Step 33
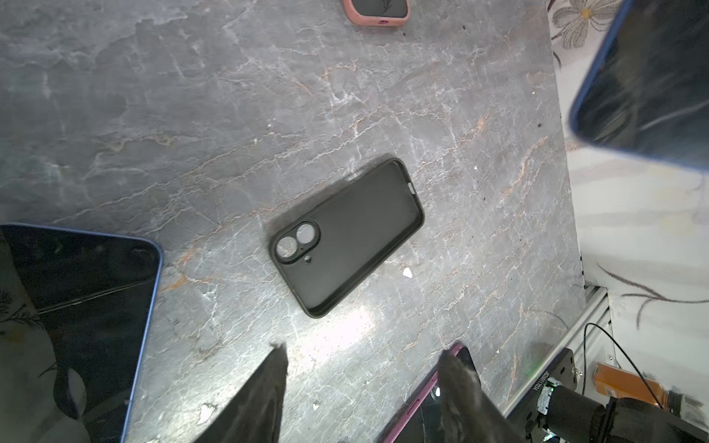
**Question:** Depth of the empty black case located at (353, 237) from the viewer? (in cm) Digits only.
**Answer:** 22.5

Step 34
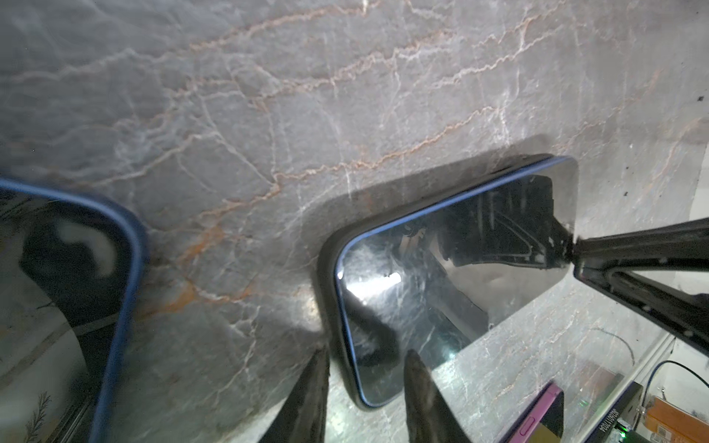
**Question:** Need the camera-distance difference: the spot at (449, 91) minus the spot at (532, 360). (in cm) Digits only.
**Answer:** -8.6

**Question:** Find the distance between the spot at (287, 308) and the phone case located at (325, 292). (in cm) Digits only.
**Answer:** 1.4

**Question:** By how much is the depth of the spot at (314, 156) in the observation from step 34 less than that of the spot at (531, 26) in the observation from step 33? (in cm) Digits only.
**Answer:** 32.4

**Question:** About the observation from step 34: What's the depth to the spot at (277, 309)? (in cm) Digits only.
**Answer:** 8.5

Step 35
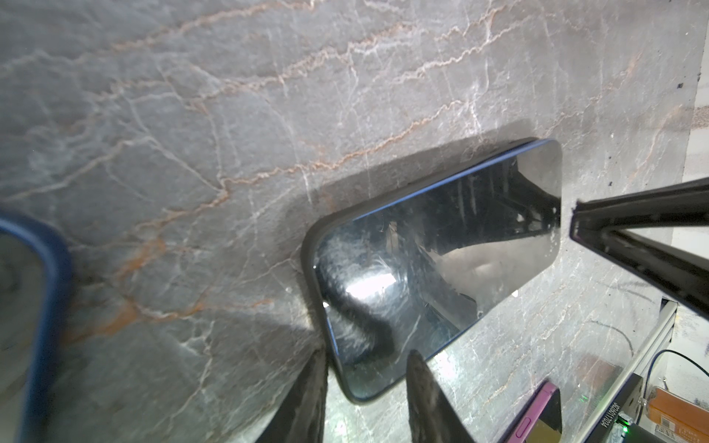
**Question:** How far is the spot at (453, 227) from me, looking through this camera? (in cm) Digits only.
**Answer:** 10.5

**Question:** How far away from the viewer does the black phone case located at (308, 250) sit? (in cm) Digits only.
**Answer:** 7.9

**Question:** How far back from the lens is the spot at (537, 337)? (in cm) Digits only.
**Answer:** 19.1

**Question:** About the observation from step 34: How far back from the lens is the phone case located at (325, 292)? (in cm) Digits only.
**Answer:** 9.0

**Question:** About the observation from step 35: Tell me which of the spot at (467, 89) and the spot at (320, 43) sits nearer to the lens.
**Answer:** spot at (320, 43)

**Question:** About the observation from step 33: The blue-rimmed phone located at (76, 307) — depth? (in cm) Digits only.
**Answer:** 13.0

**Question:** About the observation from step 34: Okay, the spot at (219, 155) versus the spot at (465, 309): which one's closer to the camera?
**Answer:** spot at (219, 155)

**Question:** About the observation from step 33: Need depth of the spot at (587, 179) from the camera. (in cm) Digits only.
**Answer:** 52.2

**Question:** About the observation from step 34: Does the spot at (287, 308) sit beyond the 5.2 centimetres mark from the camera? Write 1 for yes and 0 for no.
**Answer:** 1

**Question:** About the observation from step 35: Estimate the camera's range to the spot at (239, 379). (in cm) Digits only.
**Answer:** 8.3

